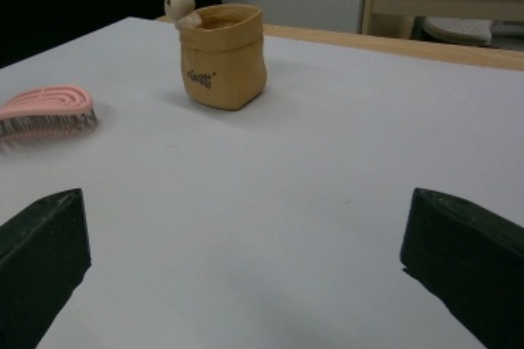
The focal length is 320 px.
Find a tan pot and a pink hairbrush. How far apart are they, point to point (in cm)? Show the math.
Tan pot: pixel (224, 74), depth ≈ 28.4 cm
Pink hairbrush: pixel (49, 110), depth ≈ 30.4 cm
Difference in the image plane ≈ 16.7 cm
Depth difference = 30.4 − 28.4 = 2.0 cm
Total distance = √(difference in the image plane² + depth difference²) = √(16.7² + 2.0²) = 16.8 cm
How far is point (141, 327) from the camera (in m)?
0.16
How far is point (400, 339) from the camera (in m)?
0.14
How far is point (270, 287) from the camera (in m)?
0.17
